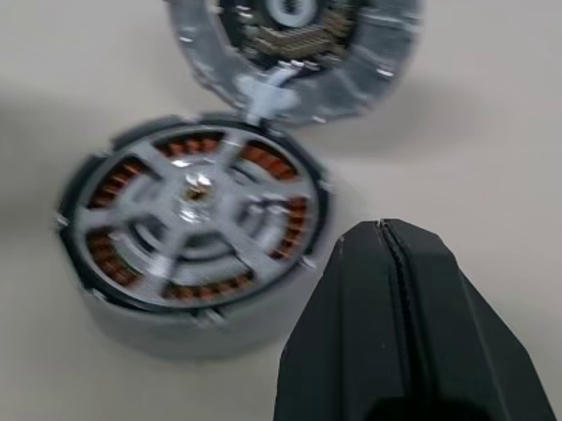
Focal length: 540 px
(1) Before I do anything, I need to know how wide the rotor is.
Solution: ~91 millimetres
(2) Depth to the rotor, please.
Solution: ~192 millimetres
